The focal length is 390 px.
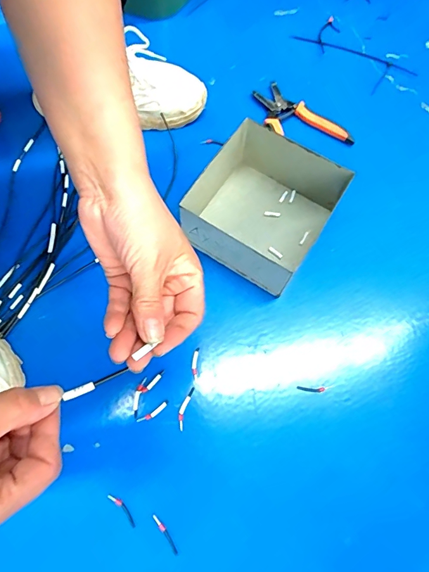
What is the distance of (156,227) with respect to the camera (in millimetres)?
275

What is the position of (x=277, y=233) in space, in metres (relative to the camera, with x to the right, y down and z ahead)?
(0.086, -0.072, 0.543)

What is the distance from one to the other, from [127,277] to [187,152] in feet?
1.09

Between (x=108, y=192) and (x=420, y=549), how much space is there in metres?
0.48

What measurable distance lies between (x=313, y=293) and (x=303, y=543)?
279 mm

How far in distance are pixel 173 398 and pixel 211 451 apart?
0.241ft

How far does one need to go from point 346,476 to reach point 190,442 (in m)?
0.18

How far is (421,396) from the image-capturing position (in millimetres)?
477

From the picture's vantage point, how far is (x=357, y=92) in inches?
24.75

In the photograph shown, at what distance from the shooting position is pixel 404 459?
1.495ft

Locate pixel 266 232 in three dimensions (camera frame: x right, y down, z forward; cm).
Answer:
(7.1, -7.4, 54.5)

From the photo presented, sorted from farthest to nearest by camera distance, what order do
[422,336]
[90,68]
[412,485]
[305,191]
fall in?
[305,191]
[422,336]
[412,485]
[90,68]

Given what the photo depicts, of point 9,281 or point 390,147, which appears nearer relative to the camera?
point 9,281

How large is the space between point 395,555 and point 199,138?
0.57 metres

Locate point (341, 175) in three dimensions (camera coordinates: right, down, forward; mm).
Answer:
(154, -135, 485)

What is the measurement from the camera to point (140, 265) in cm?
27.3

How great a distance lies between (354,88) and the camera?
2.069 feet

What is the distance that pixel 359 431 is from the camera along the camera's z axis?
46.5 cm

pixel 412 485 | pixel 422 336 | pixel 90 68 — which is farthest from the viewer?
pixel 422 336

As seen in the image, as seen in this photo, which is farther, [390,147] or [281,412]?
[390,147]

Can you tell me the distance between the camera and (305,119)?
1.956 ft

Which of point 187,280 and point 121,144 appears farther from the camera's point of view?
point 187,280

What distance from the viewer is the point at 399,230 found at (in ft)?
1.84
